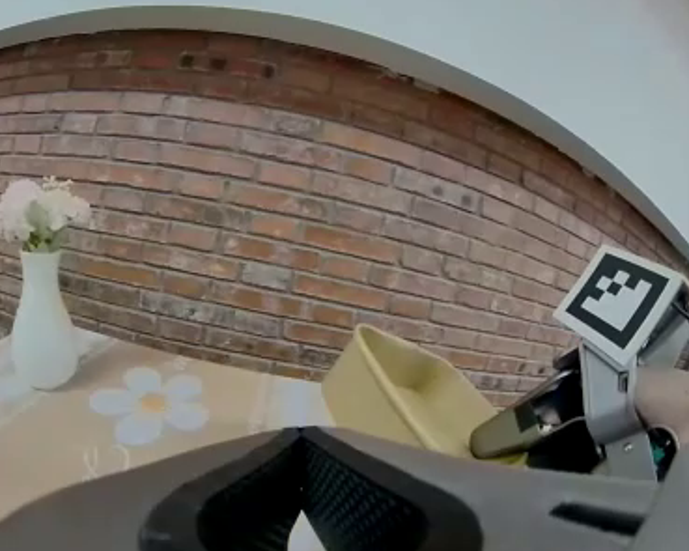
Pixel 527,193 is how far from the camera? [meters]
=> Approximately 0.738 m
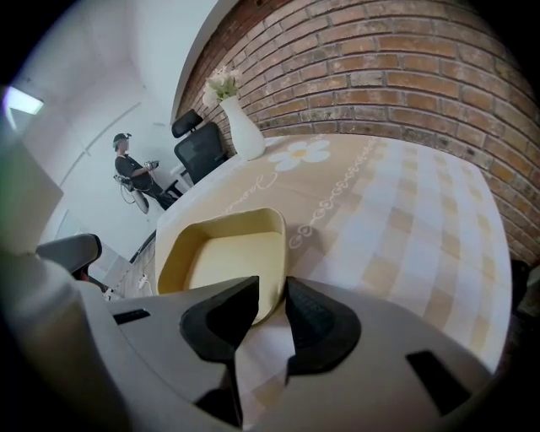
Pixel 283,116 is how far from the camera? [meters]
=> Approximately 0.558 m
